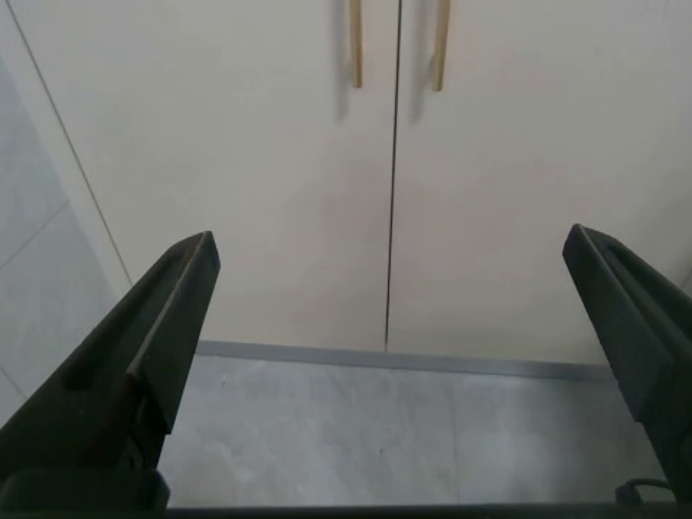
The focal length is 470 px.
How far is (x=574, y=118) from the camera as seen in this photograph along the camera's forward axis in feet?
1.572

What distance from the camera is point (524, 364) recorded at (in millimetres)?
821

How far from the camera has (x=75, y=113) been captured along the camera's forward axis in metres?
0.549

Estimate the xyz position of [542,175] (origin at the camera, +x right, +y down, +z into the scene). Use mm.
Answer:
(224, -96, 525)

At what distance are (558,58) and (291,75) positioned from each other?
26.7 cm

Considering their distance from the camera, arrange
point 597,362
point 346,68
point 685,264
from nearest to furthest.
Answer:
point 346,68, point 685,264, point 597,362

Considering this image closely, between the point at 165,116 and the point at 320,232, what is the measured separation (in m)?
0.232

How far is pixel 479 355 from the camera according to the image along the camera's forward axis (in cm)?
73.6

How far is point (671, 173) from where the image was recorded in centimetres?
50.1

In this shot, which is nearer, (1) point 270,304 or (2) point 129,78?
(2) point 129,78

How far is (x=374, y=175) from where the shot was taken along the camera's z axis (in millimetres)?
552

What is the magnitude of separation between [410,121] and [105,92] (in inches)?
13.54

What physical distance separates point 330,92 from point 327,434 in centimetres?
54.6

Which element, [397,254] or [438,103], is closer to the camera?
[438,103]

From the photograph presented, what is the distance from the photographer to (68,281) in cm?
63.9

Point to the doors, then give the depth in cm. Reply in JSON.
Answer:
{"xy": [260, 144], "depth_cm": 54.6}

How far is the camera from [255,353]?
885mm

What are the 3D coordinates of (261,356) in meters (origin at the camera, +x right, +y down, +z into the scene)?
(-0.162, 0.186, 0.887)

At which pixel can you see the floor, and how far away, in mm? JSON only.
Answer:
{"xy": [330, 418], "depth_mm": 792}
